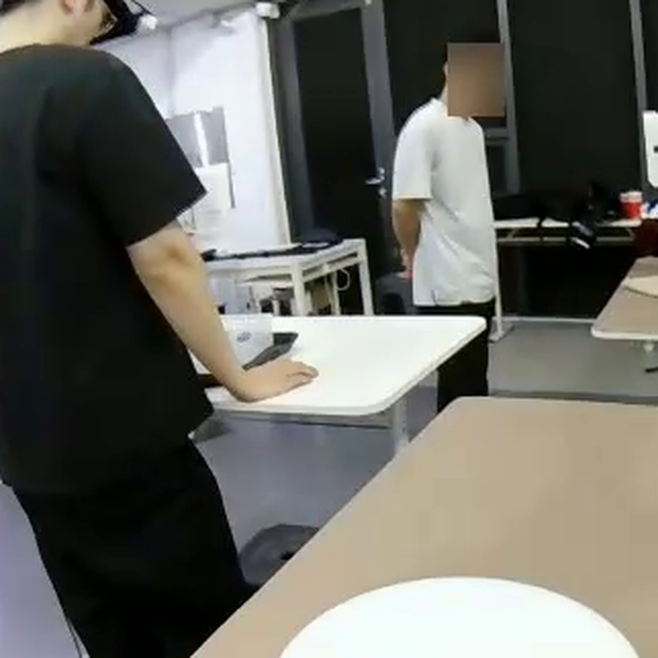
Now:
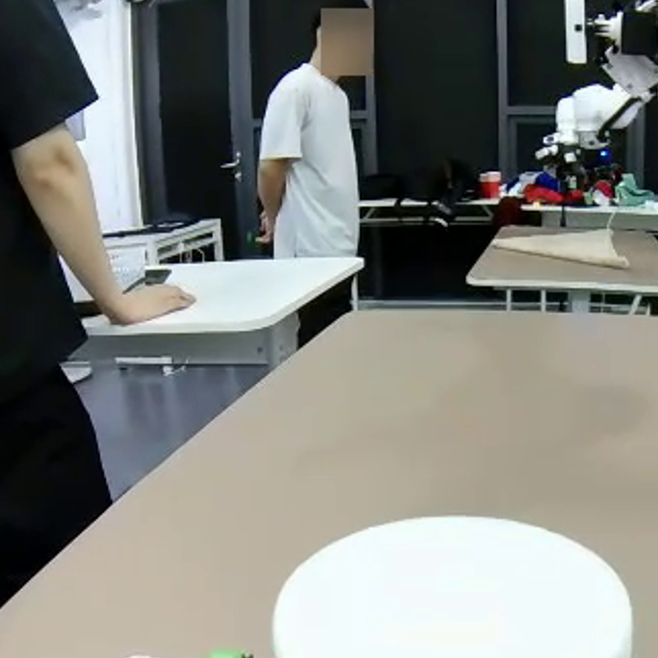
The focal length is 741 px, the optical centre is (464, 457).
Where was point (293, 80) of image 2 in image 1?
[422, 119]
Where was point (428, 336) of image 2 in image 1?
[522, 439]
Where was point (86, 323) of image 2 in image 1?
[212, 396]
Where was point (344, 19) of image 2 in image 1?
[470, 56]
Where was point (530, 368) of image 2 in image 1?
[608, 490]
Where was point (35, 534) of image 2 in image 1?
[162, 590]
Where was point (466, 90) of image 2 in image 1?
[605, 109]
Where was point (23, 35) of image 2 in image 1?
[125, 144]
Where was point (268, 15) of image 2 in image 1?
[404, 32]
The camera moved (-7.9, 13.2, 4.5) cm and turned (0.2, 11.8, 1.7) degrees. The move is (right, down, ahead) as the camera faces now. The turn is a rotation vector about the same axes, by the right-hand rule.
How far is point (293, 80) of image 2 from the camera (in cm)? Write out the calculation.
Match in image 1: (422, 119)
Lens distortion: too large to triangulate
Depth by eye ≈ 218.9 cm
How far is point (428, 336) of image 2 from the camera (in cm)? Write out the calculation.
Match in image 1: (522, 439)
Lens distortion: small
With the camera's turn undone = (522, 439) rotated by (-0.2, -11.8, -1.7) degrees = (368, 442)
Shift in y = 442 - 336 = 106 px
Pixels from centre = 442 - 457 = -15 px
Depth = (focal length · move down - pixels from centre · move ahead) / shift = (741 · 13.2 - (-15) · 4.5) / 106 = (9781.2 - (-67.5)) / 106 = 9848.7 / 106 = 92.9 cm
